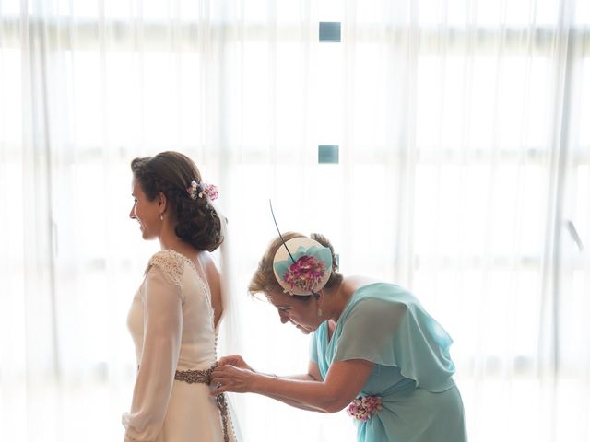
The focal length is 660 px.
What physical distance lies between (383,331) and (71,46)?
6.48ft

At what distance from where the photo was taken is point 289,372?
10.3 feet

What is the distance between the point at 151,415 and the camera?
1776 millimetres

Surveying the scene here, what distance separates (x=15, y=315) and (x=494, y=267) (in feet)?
7.50

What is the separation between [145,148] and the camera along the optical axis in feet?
9.87

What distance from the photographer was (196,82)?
3.04 metres

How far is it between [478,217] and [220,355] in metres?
1.39

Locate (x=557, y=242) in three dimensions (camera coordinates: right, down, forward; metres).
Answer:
(1.29, 0.11, 3.26)

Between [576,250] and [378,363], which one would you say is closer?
[378,363]

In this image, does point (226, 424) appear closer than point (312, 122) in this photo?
Yes

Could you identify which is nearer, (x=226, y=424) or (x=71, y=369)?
(x=226, y=424)

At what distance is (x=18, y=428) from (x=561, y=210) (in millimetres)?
2797

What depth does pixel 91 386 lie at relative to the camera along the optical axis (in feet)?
10.2

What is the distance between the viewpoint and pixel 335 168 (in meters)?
3.16

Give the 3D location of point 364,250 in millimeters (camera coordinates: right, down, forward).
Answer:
(329, 142, 3135)

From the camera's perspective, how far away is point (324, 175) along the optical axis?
3150 millimetres

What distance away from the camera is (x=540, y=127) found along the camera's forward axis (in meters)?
3.23

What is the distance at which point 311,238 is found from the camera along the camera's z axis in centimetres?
196

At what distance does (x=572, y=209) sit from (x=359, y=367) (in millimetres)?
1873

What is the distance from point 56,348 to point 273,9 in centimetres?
185

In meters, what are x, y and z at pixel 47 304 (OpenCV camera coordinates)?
(-1.13, 0.38, 3.03)
